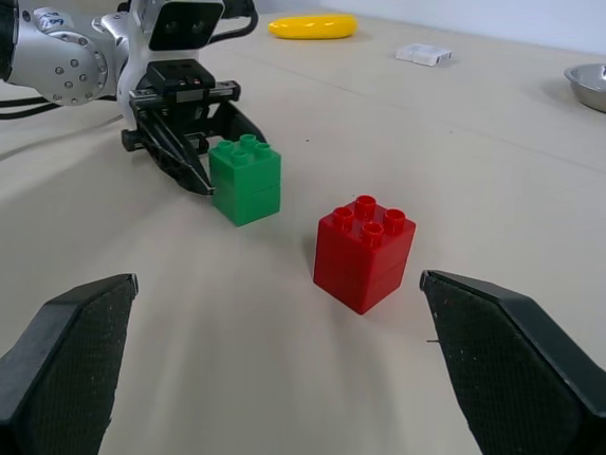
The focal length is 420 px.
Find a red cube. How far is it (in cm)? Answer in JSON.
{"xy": [365, 238], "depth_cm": 17.4}
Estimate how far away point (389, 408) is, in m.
0.152
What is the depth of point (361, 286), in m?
0.184
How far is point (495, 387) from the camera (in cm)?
7.3
